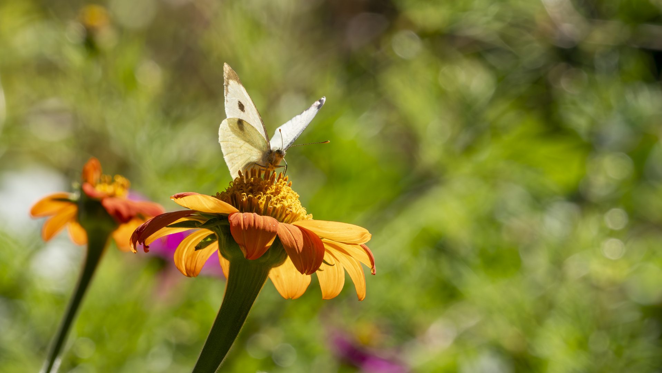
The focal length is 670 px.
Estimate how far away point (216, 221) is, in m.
0.155
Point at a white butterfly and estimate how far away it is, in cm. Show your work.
Location: (253, 130)
Edge pixels: (225, 108), (285, 151)
Size in pixels = √((285 − 225)² + (151 − 108)²) = 74 px
Real size ≈ 2.2 cm
Depth = focal length × real size / size in pixels = 670 × 2.2 / 74 = 19.9 cm
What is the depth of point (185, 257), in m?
0.176
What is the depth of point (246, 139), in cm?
20.0
